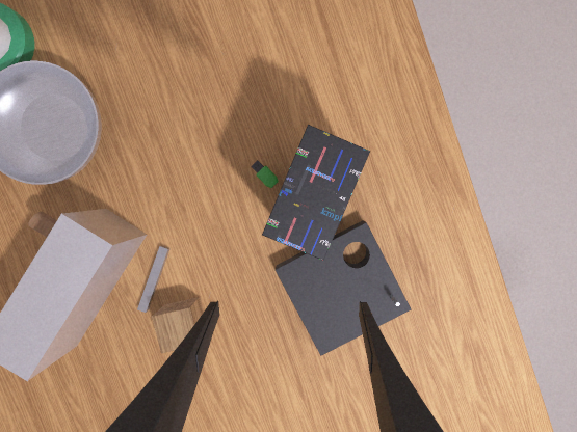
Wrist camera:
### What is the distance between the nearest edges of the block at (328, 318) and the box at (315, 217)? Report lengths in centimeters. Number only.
0.8

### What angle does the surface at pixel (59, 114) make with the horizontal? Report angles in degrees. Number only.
0

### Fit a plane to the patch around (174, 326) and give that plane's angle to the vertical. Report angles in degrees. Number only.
90

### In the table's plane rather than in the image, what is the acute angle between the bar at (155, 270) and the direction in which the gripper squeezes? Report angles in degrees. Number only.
70

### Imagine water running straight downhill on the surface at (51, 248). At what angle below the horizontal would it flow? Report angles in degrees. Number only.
0

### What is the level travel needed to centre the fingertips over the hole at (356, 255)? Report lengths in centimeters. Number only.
7.8

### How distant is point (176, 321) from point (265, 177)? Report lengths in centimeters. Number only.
20.4

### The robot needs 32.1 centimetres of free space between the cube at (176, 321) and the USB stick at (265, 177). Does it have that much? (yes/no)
no

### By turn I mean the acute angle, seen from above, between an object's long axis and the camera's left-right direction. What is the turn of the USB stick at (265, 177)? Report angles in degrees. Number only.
46

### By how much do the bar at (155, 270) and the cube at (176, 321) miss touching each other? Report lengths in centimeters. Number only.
1.8

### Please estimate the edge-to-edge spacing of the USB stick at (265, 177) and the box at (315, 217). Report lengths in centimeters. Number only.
1.4

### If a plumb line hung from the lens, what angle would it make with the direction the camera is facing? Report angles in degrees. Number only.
5

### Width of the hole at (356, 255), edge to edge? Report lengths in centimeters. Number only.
3.3

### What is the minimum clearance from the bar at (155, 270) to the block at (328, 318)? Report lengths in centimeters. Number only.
13.9

